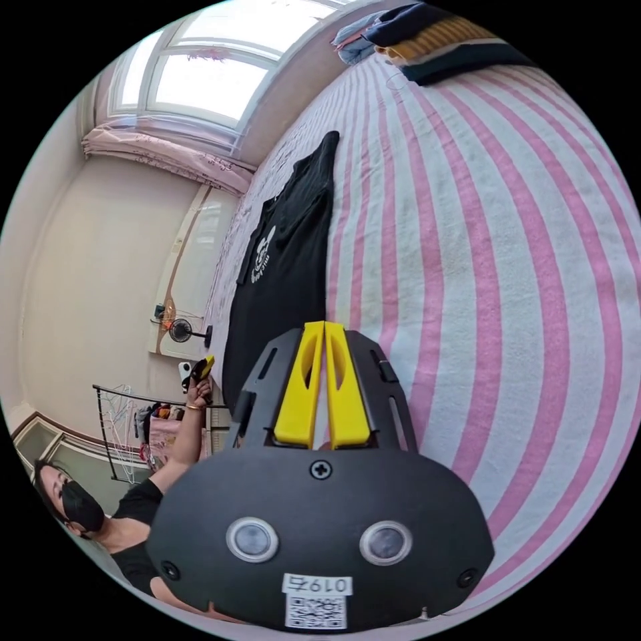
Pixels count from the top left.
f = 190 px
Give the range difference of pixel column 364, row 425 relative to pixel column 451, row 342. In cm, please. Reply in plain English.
Just about -3.8 cm.
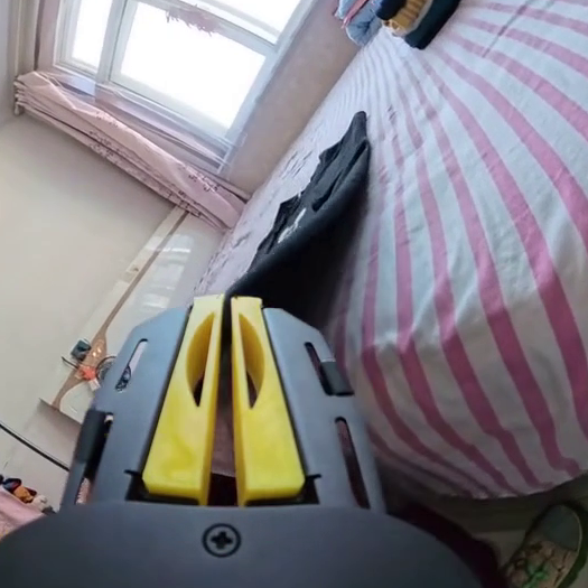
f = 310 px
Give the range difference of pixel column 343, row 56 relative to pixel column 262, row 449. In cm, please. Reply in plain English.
Just about 172.2 cm.
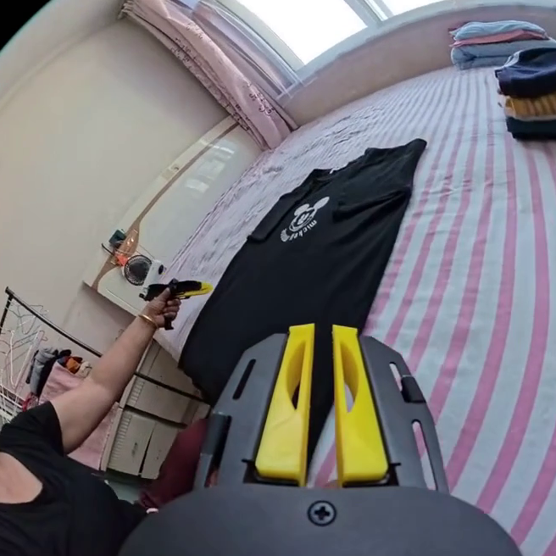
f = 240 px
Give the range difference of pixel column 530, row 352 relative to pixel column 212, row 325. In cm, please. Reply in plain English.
Just about -52.4 cm.
